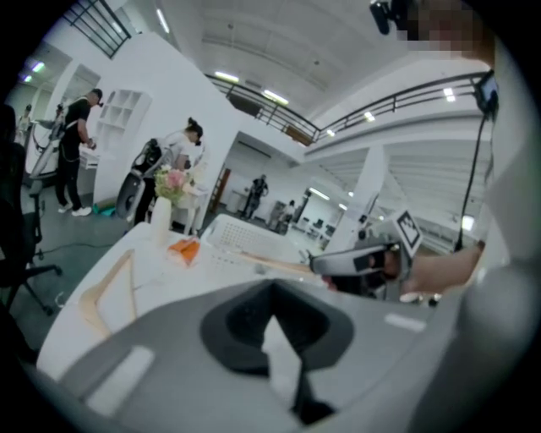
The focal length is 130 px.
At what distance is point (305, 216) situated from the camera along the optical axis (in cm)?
541.0

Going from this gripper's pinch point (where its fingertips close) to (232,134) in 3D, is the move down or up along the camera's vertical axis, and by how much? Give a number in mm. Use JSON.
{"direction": "up", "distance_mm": 1337}

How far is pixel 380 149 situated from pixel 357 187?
60.2 cm

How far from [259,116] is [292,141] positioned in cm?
124.2

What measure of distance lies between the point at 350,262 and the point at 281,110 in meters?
4.606

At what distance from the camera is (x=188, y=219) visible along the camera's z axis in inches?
57.90

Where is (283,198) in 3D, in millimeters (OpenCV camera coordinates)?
(438, -703, 4664)

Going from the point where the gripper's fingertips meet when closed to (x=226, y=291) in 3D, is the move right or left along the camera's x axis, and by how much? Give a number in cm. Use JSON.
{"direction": "left", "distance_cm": 3.9}

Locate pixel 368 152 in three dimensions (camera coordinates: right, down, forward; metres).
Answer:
(1.344, -0.896, 1.394)

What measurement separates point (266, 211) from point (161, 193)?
4284 mm

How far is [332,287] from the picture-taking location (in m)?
0.189

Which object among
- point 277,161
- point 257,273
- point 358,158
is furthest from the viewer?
point 277,161

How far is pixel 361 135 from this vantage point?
1574 millimetres

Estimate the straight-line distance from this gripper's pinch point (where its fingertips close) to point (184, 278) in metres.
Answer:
0.426

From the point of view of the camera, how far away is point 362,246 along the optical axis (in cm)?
19.8

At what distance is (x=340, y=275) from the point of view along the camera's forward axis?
140 millimetres

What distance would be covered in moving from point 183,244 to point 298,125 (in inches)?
177.10

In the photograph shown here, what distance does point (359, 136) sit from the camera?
63.30 inches

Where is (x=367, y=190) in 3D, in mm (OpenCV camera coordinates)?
(1176, -328, 1336)

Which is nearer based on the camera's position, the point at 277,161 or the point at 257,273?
the point at 257,273

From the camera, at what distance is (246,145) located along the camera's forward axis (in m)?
3.739

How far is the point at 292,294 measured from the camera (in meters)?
0.080

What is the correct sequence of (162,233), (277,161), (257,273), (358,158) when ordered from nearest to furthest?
(257,273) < (162,233) < (358,158) < (277,161)

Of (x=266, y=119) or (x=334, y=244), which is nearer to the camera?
(x=334, y=244)

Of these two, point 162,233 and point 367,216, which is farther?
point 367,216

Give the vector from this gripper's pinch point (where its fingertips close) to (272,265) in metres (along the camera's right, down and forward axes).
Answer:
(-0.006, 0.071, 0.202)

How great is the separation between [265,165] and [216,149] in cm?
261.3
